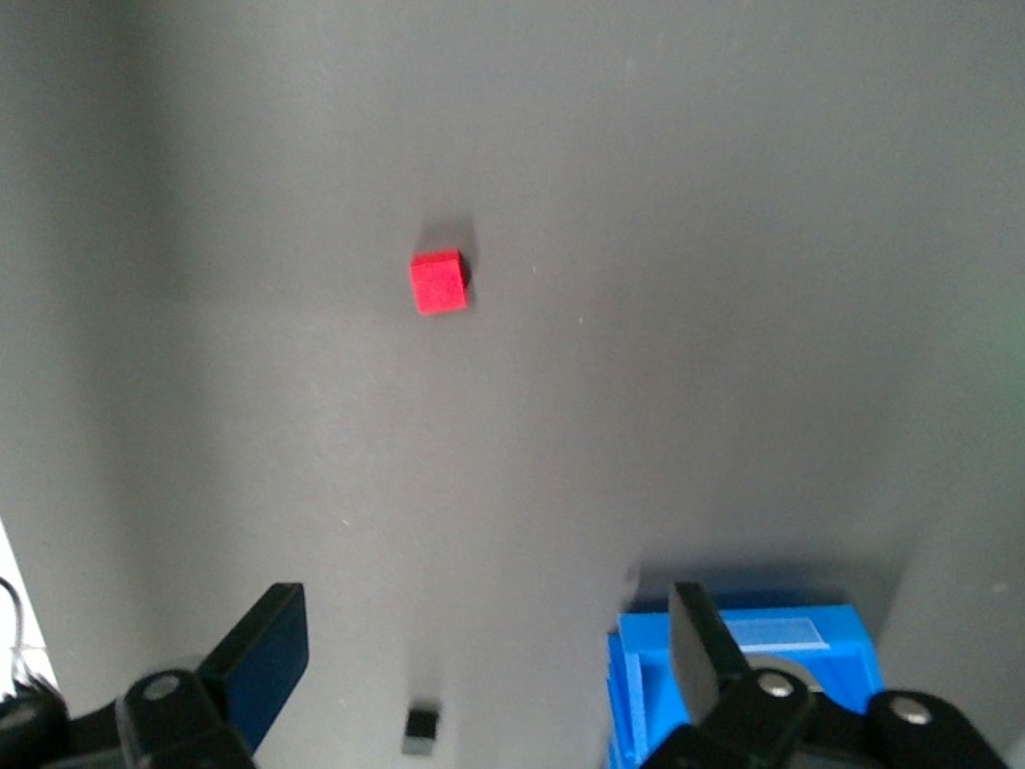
* **the red cube distance from viewpoint:** 18 inches.
